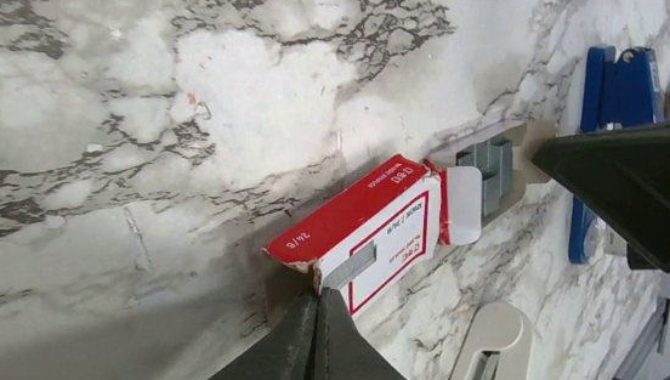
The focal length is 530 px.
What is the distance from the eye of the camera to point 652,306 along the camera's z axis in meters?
0.683

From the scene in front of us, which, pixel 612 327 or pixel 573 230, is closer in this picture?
pixel 573 230

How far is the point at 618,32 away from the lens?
377 millimetres

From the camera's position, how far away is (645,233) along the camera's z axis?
234 millimetres

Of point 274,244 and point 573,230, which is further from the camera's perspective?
point 573,230

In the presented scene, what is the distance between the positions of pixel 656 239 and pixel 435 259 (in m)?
0.100

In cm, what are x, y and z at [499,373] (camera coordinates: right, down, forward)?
(8.2, 9.1, 25.2)

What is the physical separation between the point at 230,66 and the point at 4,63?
52 millimetres

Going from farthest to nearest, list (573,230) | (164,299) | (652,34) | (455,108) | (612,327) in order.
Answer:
(612,327) → (652,34) → (573,230) → (455,108) → (164,299)

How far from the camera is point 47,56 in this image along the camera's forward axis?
0.107 meters

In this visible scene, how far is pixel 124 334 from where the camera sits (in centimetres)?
12.7

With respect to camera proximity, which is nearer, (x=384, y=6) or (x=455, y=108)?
(x=384, y=6)

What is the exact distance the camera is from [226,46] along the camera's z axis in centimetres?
13.8

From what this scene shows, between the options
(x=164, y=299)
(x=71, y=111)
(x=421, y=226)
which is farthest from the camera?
(x=421, y=226)

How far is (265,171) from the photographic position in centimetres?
15.3

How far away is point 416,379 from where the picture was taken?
23.7cm

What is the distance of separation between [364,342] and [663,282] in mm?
785

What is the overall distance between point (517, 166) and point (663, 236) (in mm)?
71

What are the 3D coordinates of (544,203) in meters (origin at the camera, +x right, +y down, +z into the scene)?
(0.129, 0.008, 0.322)

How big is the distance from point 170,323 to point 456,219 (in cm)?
11.8

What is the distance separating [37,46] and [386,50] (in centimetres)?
11.3

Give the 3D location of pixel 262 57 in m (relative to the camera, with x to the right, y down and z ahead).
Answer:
(-0.020, -0.036, 0.147)

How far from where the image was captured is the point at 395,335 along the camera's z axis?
0.218 meters
